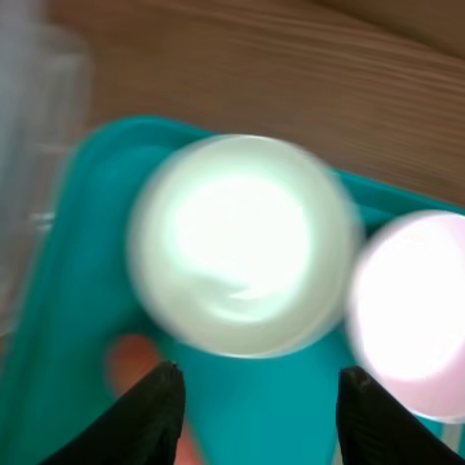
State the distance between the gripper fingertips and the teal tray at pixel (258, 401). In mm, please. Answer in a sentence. From the end effector fingertips to the teal tray at pixel (258, 401) it is 180 millimeters.
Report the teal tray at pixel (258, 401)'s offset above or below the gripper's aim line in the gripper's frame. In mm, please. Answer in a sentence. The TCP, moving up or down in the tool frame to center on the teal tray at pixel (258, 401), needs to go 136 millimeters down.
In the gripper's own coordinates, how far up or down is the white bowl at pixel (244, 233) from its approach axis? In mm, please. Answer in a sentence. For the arm to point straight at the white bowl at pixel (244, 233), its up/down shift in the gripper's own frame is 32 millimeters down.
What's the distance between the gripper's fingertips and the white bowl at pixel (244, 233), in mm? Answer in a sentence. The white bowl at pixel (244, 233) lies roughly 146 millimeters from the fingertips.
